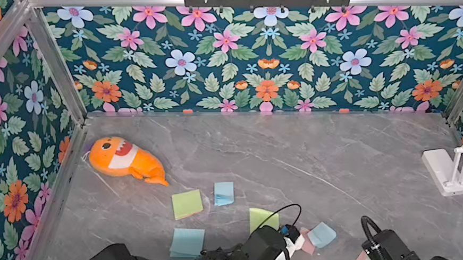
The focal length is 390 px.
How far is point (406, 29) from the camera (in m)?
1.04
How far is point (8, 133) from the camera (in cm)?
92.4
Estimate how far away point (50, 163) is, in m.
1.11
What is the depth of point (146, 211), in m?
1.01
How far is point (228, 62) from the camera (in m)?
1.12
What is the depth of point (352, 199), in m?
1.04
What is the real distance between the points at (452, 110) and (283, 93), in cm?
53.5
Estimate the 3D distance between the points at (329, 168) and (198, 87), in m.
0.47
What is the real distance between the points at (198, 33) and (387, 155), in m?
0.64
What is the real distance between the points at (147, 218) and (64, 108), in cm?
46.8
